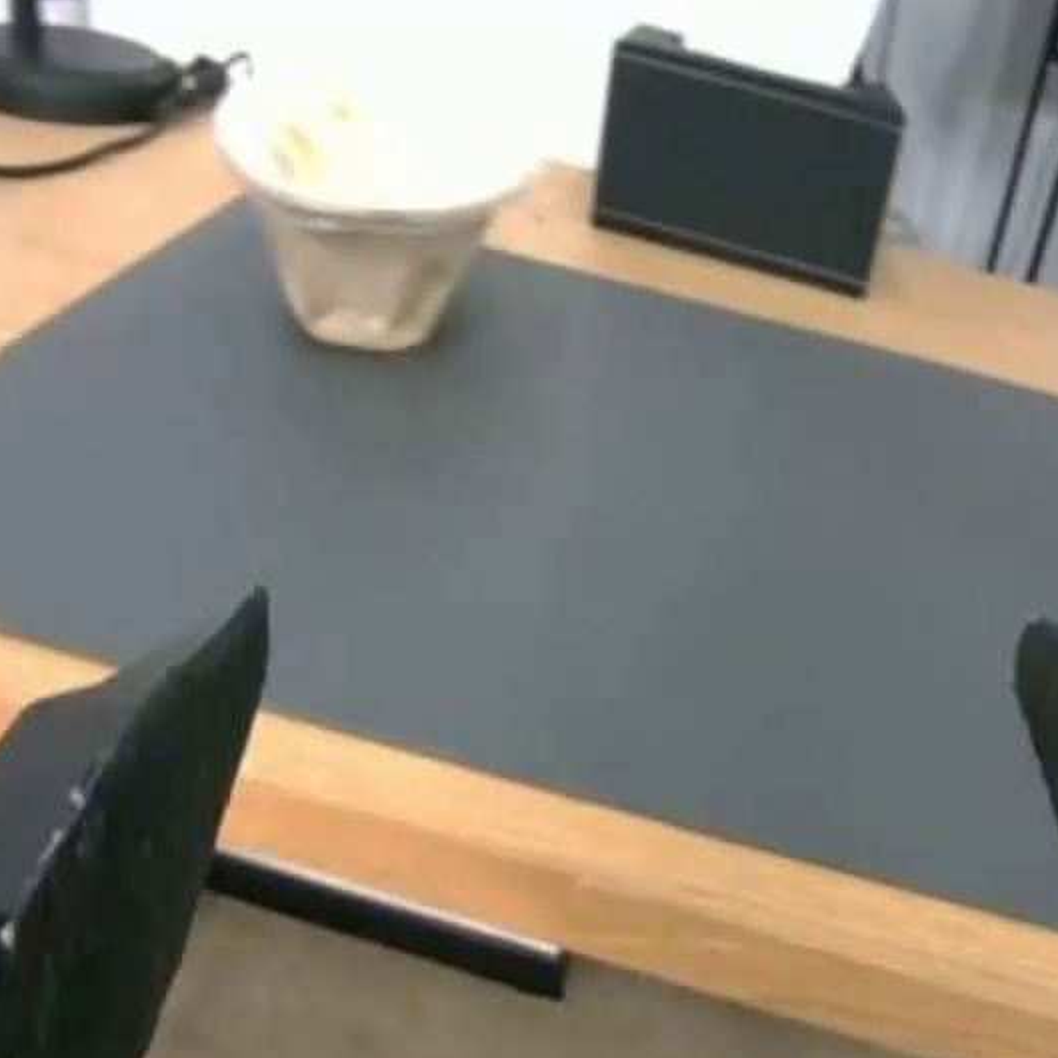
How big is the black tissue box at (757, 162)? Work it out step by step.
Actual size: about 19.0 cm
Edge pixels: (604, 124), (887, 195)
Size in the image = sqrt((887 - 604)^2 + (195 - 124)^2) = 292 px
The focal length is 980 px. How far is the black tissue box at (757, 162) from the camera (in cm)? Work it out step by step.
Depth = focal length * actual size / size in the image = 980 * 19.0 / 292 = 63.8 cm
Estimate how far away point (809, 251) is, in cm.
66.0
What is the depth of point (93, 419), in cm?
36.0
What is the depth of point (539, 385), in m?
0.457
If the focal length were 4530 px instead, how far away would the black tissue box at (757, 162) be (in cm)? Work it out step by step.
Depth = focal length * actual size / size in the image = 4530 * 19.0 / 292 = 294.8 cm
